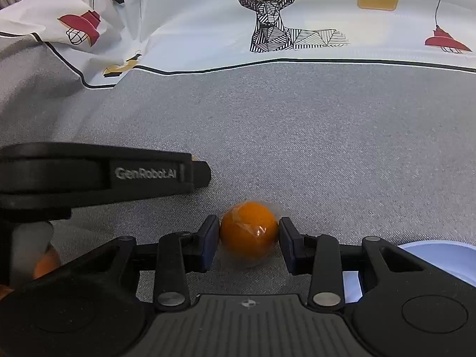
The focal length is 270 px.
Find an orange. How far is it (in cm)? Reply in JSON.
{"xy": [248, 227], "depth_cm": 13.6}
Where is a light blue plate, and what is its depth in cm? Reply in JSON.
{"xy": [466, 262], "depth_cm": 11.9}
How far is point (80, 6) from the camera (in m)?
0.26
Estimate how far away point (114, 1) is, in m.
0.32
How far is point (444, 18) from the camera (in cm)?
26.6
